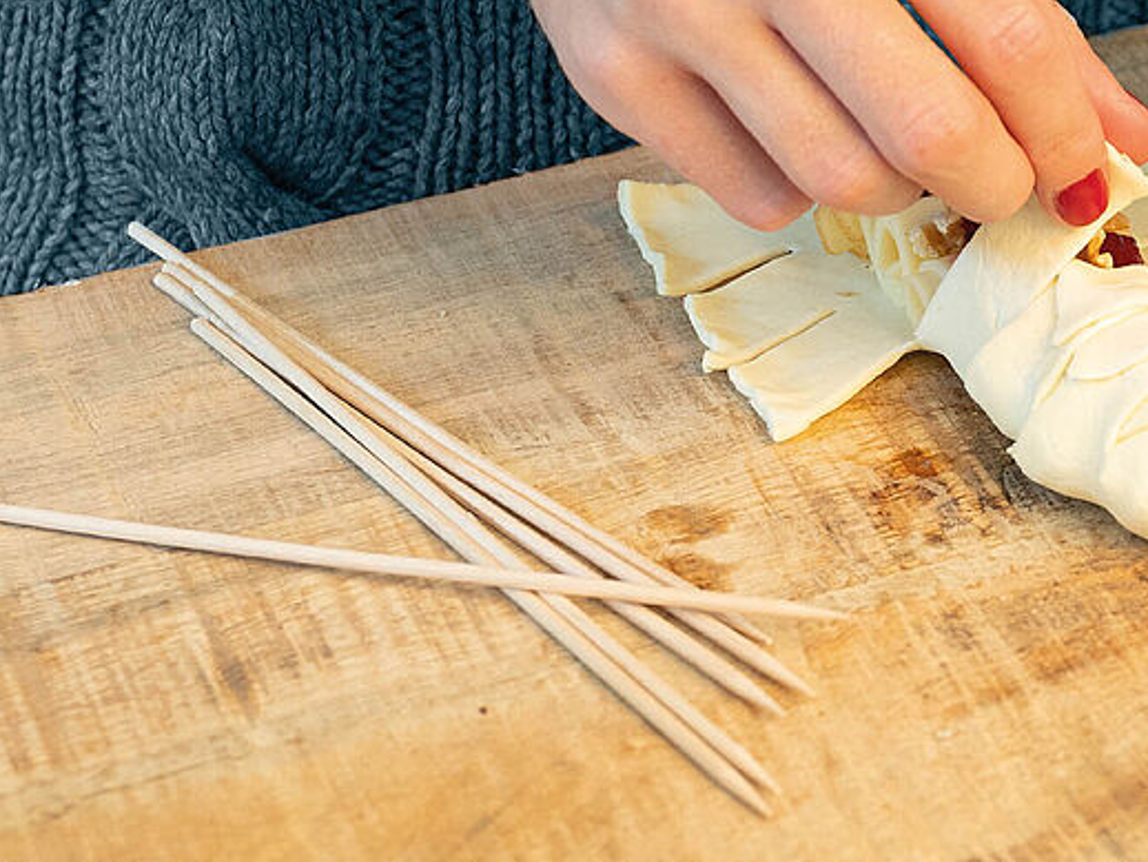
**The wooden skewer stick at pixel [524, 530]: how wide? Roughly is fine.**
In reality, the wooden skewer stick at pixel [524, 530] is 4 millimetres wide.

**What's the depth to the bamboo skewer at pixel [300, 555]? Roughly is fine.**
The z-distance from the camera to the bamboo skewer at pixel [300, 555] is 586 millimetres.

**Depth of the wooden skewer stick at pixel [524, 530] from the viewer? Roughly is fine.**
Relative to the camera, the wooden skewer stick at pixel [524, 530] sits at a depth of 591 millimetres.

